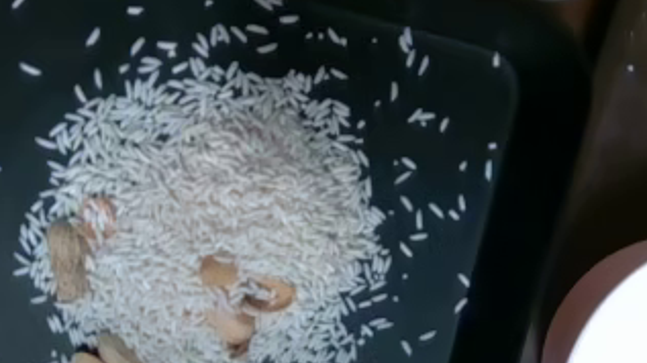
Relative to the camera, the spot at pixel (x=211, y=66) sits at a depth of 23.3 centimeters.
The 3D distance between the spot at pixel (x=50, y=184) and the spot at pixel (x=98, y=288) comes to 3.9 centimeters.
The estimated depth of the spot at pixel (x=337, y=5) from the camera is 23.0 centimeters.
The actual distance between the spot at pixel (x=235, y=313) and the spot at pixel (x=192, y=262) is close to 2.4 centimeters.
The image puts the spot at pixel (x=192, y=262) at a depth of 23.4 centimeters.
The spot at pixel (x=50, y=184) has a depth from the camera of 23.5 centimeters.
